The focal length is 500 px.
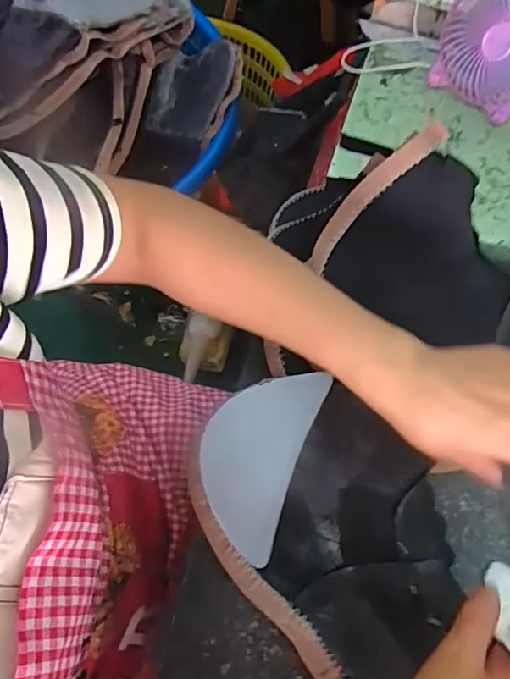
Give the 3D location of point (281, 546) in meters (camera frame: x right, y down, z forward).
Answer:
(0.020, 0.156, 0.377)

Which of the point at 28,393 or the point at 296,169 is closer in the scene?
the point at 28,393

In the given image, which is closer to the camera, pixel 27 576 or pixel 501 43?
pixel 27 576

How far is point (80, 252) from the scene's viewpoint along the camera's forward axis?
0.292 meters

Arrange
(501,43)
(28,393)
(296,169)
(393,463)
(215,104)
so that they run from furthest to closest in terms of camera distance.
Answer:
(215,104)
(296,169)
(501,43)
(393,463)
(28,393)

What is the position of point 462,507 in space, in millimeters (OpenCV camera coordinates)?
(168, 136, 406)

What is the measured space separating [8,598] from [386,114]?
0.593m

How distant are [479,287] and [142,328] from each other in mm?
935

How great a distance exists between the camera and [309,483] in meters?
0.387

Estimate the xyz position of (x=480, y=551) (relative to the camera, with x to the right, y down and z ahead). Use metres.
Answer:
(0.176, 0.166, 0.392)

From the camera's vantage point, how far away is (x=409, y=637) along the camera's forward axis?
358 mm

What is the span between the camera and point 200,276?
0.333 meters

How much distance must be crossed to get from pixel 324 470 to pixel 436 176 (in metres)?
0.239

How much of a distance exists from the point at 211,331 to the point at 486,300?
0.709 m

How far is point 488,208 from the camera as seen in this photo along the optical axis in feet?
1.782

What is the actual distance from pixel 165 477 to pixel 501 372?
328mm

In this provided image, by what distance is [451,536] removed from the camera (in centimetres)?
39.7

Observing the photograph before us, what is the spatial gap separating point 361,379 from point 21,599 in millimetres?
214

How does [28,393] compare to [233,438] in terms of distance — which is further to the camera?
[233,438]

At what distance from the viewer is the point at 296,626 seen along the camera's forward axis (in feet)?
1.118

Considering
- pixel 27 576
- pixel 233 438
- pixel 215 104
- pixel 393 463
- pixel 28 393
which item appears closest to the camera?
pixel 27 576

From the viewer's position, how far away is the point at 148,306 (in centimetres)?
124.6

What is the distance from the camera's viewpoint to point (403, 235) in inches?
16.04
